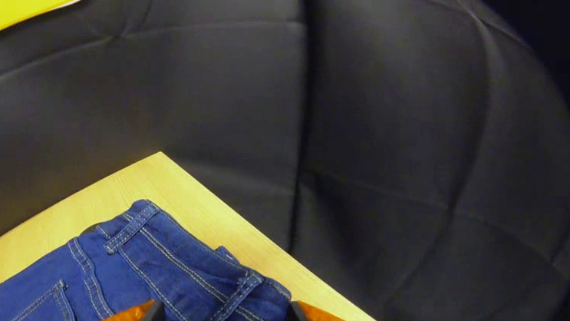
closer to camera: the surface at (141, 147) or the surface at (78, 55)?
Answer: the surface at (78, 55)
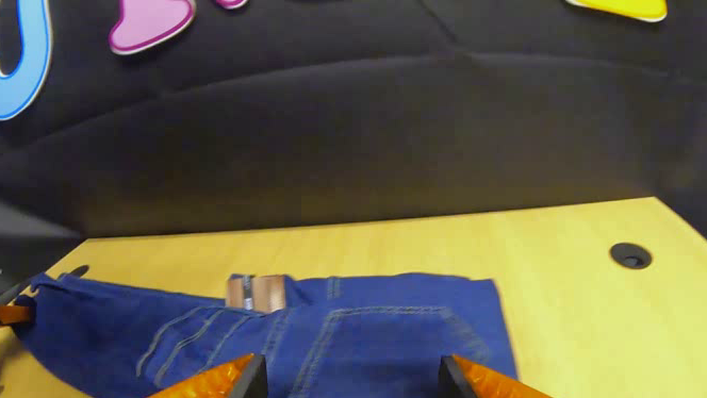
closer to camera: the surface at (261, 16) or the surface at (387, 246)?
Answer: the surface at (261, 16)
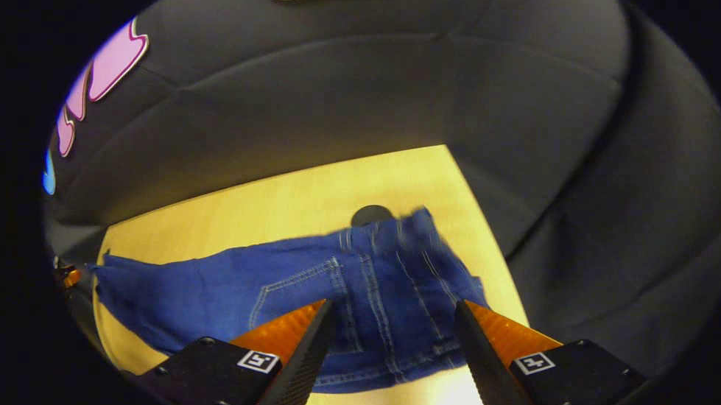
closer to camera: the table at (265, 210) or the surface at (452, 102)?
Answer: the surface at (452, 102)
